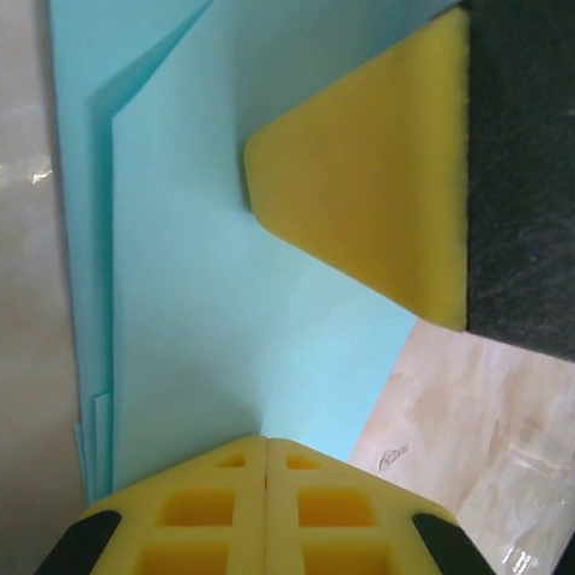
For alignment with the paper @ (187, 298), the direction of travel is left.
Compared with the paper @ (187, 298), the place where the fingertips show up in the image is lower.
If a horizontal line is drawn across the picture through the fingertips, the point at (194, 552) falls below it.
